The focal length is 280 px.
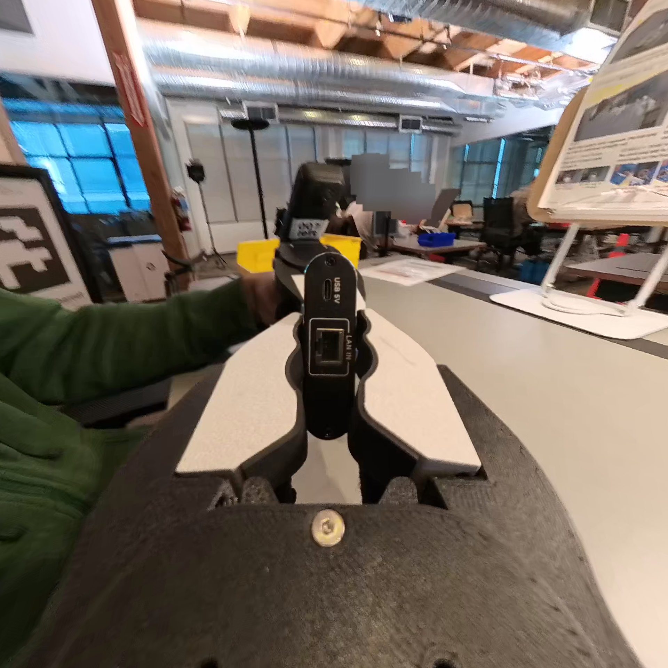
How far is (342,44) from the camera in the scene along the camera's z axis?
4.399 meters

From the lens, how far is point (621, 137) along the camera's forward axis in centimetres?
45.1

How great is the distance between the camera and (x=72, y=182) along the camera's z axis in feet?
14.554

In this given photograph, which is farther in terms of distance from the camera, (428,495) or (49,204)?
(49,204)

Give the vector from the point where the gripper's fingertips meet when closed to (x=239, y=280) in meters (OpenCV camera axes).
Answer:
(-0.121, -0.060, 0.216)

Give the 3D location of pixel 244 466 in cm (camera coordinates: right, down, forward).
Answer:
(-2.1, 3.0, 6.4)

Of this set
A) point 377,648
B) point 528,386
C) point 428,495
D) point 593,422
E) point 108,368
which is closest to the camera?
point 377,648

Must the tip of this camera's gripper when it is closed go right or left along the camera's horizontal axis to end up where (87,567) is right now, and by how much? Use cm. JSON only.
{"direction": "left", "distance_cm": 4.1}

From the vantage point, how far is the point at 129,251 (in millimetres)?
3383

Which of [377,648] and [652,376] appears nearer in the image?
[377,648]

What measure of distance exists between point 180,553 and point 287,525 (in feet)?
0.058

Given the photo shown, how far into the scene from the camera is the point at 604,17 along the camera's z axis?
9.489 ft

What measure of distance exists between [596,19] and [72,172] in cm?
699.3

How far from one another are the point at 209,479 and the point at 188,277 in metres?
3.242

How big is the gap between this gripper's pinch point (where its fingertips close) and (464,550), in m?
0.110

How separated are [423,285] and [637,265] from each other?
1.607m

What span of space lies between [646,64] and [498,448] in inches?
28.70

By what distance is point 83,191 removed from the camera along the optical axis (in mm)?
4523

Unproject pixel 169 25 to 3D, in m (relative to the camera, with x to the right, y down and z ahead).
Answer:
(-1.996, -3.756, 3.409)

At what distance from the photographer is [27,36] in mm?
2813

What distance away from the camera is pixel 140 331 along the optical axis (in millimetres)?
352

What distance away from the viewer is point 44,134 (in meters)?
4.124

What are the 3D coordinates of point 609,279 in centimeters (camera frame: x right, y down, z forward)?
(133.7, -26.6, 136.3)

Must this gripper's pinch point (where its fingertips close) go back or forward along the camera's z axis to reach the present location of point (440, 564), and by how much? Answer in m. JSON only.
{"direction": "back", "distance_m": 0.099}

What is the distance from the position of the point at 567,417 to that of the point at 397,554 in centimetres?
30.2

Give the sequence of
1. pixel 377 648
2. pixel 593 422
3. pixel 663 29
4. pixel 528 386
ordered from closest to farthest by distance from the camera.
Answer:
pixel 377 648 → pixel 593 422 → pixel 528 386 → pixel 663 29

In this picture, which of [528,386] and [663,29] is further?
[663,29]
